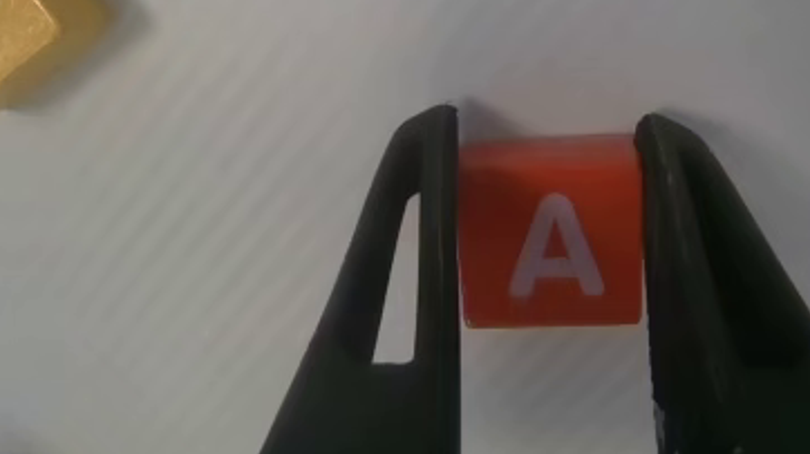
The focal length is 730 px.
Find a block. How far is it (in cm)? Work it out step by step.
Location: (551, 233)
Endpoints: (548, 136), (552, 324)
Span in the image = √((552 − 548)² + (324 − 136)²) = 188 px
Physical span ≈ 3.2 cm
Depth = focal length × physical span ÷ span in the image = 730 × 3.2 ÷ 188 = 12.4 cm
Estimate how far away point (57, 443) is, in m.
0.15
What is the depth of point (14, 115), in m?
0.13
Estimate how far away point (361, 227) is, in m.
0.10
